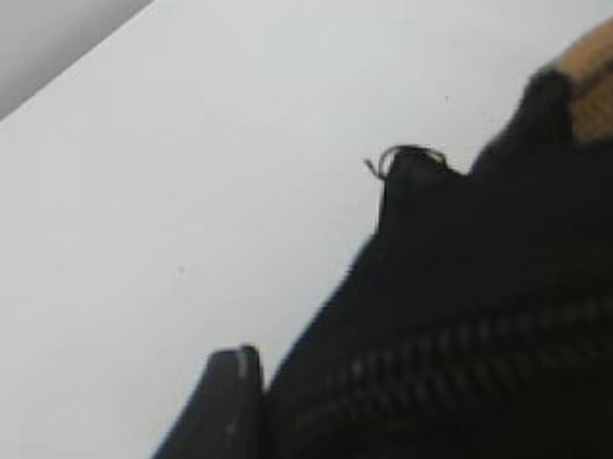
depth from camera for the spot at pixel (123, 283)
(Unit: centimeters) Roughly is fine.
Approximately 38 centimeters.
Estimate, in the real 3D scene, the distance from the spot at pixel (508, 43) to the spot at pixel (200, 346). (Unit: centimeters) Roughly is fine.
The distance is about 20 centimeters.
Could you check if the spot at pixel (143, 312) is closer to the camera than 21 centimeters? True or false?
False
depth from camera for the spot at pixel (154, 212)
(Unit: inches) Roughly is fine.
About 16 inches.
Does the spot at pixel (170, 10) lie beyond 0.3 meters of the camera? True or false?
True
